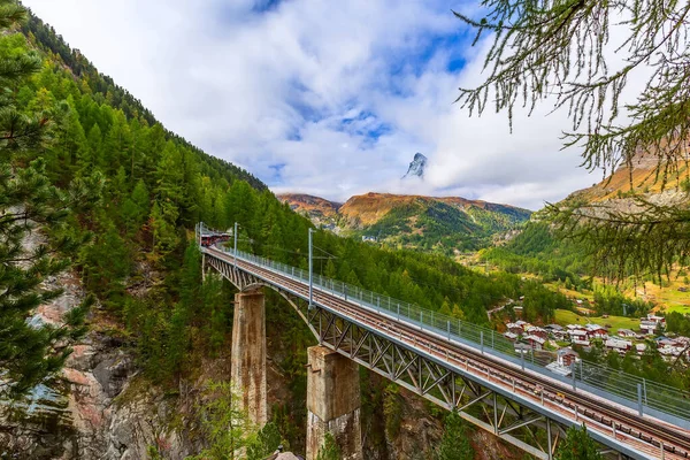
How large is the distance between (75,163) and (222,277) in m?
23.8

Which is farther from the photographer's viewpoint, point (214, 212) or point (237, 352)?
point (214, 212)

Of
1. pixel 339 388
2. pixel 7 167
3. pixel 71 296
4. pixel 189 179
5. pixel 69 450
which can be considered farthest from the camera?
pixel 189 179

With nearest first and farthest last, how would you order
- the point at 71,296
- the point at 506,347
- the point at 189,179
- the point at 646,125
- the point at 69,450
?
the point at 646,125 → the point at 506,347 → the point at 69,450 → the point at 71,296 → the point at 189,179

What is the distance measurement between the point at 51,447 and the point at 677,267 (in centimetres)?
3823

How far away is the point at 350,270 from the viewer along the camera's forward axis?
4731 cm

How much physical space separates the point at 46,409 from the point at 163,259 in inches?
684

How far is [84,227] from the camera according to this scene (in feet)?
115

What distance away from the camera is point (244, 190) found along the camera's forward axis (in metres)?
52.2

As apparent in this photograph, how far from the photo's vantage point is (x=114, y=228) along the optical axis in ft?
109

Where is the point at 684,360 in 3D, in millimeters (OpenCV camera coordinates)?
(4521, 1736, 4207)

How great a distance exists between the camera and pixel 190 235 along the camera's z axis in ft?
151

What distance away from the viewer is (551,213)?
5.02m

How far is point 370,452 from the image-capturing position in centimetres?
3584

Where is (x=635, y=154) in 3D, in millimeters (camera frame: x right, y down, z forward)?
(4164, -1080, 4535)

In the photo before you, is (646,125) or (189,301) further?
(189,301)

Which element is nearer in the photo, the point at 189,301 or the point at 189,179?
the point at 189,301

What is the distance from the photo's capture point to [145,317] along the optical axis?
33344 millimetres

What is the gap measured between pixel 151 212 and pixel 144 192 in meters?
2.62

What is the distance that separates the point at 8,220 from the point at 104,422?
30235mm

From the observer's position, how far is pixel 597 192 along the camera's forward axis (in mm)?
5867

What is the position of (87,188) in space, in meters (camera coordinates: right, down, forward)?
(-6.37, -1.04, 7.84)

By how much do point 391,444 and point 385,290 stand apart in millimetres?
19345
